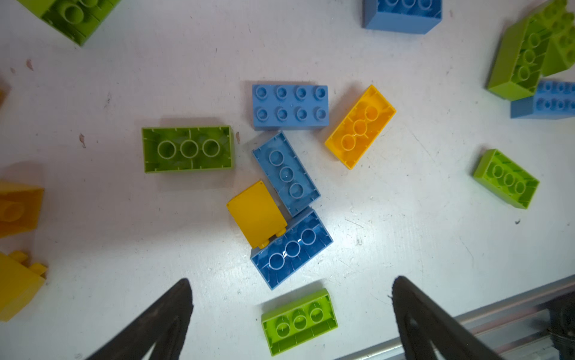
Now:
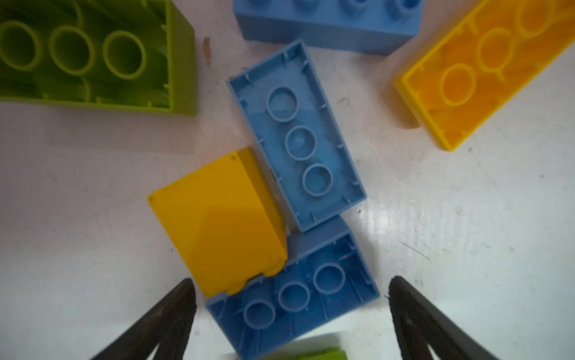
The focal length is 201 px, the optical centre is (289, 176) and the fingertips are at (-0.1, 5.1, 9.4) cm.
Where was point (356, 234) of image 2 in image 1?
[321, 217]
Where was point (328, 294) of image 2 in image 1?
[308, 245]
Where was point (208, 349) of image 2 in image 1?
[246, 303]
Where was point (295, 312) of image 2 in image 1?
[294, 257]
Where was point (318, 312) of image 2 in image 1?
[305, 255]
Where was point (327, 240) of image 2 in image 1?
[304, 216]
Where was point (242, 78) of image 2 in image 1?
[258, 149]
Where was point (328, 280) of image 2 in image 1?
[308, 237]
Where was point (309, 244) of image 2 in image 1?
[297, 220]
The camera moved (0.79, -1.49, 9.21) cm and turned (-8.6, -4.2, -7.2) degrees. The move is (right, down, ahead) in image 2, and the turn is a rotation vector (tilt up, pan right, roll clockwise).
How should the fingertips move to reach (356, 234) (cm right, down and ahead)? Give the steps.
Same point in image 1: (321, 217)
Lens distortion: small
With the camera's turn undone = (321, 217) rotated by (8.6, 4.2, 7.2) degrees = (332, 191)
Shift in y = 191 − 234 = -43 px
Pixels from centre = 191 − 176 = 15 px
Depth = (focal length × move down − pixels from centre × move ahead) / shift = (201 × (-1.49) − 15 × 9.21) / (-43) = (-299.49 − 138.15) / (-43) = -437.64 / (-43) = 10.2 cm
Right of the camera ≈ 3.4 cm
Down from the camera ≈ 2.7 cm
From the fingertips = (right, down, depth) − fingertips = (3.4, 2.7, 10.2) − (-0.1, 5.1, 9.4) = (3.5, -2.4, 0.8) cm
If I closed now, would that point be between the fingertips? no
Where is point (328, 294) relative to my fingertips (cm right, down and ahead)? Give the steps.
Same point in image 1: (308, 245)
Lens distortion: small
With the camera's turn undone = (308, 245) rotated by (8.6, 4.2, 7.2) degrees = (315, 216)
Shift in y = 216 − 294 = -78 px
Pixels from centre = 216 − 176 = 40 px
Depth = (focal length × move down − pixels from centre × move ahead) / shift = (201 × (-1.49) − 40 × 9.21) / (-78) = (-299.49 − 368.4) / (-78) = -667.89 / (-78) = 8.6 cm
Right of the camera ≈ 1.7 cm
Down from the camera ≈ 4.7 cm
From the fingertips = (right, down, depth) − fingertips = (1.7, 4.7, 8.6) − (-0.1, 5.1, 9.4) = (1.8, -0.4, -0.8) cm
If I closed now, would that point be between the fingertips? yes
